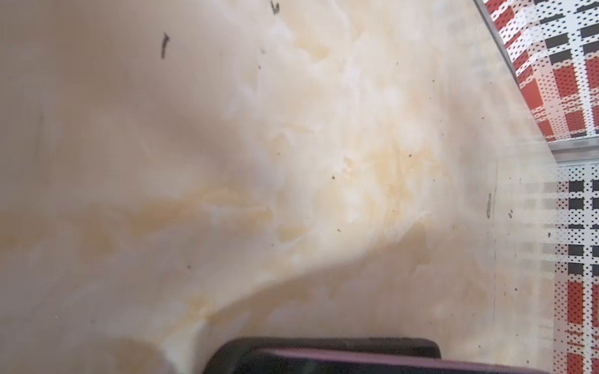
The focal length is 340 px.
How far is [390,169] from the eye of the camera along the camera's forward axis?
0.602 feet

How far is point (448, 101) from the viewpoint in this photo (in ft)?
0.80

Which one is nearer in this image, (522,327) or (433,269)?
(433,269)

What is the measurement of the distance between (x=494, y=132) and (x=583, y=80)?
0.27 m

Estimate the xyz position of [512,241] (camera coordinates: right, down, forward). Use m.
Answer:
(0.227, 0.055, 0.359)

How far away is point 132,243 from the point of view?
0.09m

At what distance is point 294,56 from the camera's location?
0.14m

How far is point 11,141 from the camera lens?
0.07 meters

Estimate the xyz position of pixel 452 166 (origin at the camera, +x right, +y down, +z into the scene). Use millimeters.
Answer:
(110, -13, 246)

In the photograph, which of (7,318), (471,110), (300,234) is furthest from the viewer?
(471,110)

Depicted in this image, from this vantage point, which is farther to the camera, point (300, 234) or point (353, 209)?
point (353, 209)

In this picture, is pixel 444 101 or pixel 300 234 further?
pixel 444 101

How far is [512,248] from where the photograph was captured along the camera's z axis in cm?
35.8

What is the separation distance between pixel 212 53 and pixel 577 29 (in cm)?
46.5

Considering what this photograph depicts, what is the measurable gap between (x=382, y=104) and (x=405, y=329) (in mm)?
116

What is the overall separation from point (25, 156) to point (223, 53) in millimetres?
60

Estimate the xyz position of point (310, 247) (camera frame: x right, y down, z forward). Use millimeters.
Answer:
(5, 23, 136)

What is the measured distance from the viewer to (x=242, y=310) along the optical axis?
0.11 m

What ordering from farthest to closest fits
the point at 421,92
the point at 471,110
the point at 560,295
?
the point at 560,295
the point at 471,110
the point at 421,92

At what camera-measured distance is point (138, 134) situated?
0.09 m

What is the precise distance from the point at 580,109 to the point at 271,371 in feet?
2.08

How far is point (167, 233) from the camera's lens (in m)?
0.10

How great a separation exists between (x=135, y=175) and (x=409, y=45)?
17.4cm
